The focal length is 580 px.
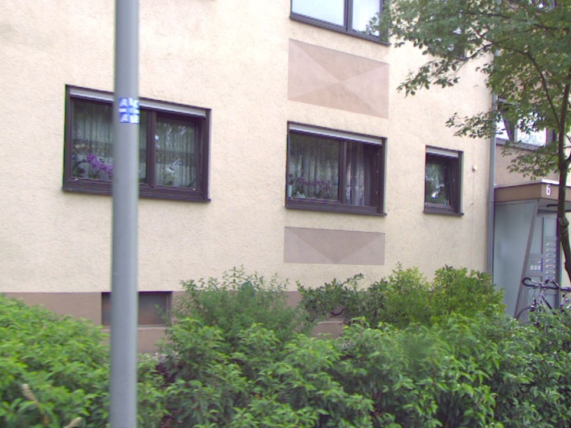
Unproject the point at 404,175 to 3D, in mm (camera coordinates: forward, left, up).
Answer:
(10127, -2025, 614)

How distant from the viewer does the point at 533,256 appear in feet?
39.4

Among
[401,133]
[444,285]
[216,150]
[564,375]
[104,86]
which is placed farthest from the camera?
[401,133]

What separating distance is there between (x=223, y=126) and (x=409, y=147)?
357 centimetres

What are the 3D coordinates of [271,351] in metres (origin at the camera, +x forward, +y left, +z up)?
(5.38, 0.14, -1.25)

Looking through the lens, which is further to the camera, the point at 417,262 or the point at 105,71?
the point at 417,262

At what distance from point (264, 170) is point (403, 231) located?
2.88m

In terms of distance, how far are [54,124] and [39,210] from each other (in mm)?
1005

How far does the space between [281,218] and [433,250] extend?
325cm

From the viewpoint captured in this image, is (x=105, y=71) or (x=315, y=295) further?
(x=315, y=295)

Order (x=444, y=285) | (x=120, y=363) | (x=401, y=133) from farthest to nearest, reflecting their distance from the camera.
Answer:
(x=401, y=133), (x=444, y=285), (x=120, y=363)

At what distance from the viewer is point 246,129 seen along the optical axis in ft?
27.8

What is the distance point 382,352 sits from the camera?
324 cm

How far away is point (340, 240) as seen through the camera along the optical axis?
30.5 feet

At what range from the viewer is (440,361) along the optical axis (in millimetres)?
3668

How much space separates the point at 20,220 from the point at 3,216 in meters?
0.20

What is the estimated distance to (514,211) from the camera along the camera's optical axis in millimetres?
11301

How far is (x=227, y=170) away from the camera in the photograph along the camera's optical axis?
8.28m

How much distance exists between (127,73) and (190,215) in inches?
221

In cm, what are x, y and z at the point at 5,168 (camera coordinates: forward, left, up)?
(670, 326, 51)

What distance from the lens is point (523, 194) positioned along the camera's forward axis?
10668mm

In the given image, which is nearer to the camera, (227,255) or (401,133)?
(227,255)

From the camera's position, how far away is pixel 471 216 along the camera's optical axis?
11005 mm
